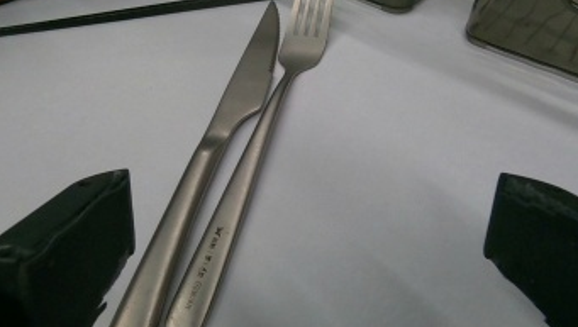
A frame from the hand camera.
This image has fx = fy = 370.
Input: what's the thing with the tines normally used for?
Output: picking up food to eat
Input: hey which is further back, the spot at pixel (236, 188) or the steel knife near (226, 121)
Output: steel knife near (226, 121)
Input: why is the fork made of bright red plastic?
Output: it isn't, it's silvery metal
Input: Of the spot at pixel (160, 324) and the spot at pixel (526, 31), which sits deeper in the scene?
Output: spot at pixel (526, 31)
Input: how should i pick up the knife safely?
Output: by the handle, not the blade
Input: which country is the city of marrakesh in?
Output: marrakesh is in morocco.
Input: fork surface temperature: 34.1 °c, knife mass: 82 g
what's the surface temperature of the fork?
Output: 34.1 °c
